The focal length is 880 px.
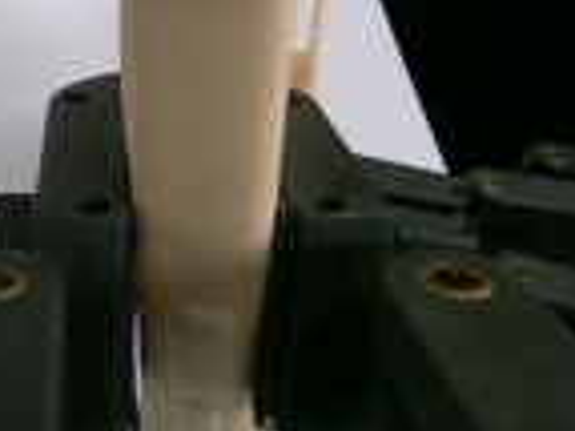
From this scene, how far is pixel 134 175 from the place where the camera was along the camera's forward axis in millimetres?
79

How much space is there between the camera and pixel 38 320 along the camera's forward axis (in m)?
0.068

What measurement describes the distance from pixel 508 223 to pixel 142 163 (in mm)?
130

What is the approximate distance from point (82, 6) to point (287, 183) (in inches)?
8.32

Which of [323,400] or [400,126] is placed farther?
[400,126]

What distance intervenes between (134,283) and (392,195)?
10.1 cm

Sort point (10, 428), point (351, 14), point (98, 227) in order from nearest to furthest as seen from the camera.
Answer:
point (10, 428) < point (98, 227) < point (351, 14)

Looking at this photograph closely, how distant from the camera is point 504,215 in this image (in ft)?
0.633

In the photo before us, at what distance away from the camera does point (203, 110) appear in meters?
0.074

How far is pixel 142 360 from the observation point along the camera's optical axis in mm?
91

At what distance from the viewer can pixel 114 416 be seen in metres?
0.086

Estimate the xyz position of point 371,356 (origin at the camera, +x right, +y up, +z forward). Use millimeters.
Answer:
(7, -13, 85)

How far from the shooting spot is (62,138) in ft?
0.308

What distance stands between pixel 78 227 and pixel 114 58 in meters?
0.219

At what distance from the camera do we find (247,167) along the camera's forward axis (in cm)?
7.8

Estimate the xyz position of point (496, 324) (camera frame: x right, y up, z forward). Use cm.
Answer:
(1.6, -0.8, 7.3)

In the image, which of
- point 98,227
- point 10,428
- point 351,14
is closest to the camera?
point 10,428

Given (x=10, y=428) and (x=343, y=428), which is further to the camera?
(x=343, y=428)

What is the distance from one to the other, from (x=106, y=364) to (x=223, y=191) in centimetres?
2.0

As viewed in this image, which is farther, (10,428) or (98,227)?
(98,227)

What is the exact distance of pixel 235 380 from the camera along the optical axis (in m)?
0.091

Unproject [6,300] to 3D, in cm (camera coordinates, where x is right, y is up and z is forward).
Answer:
(-2.3, -0.7, 7.1)
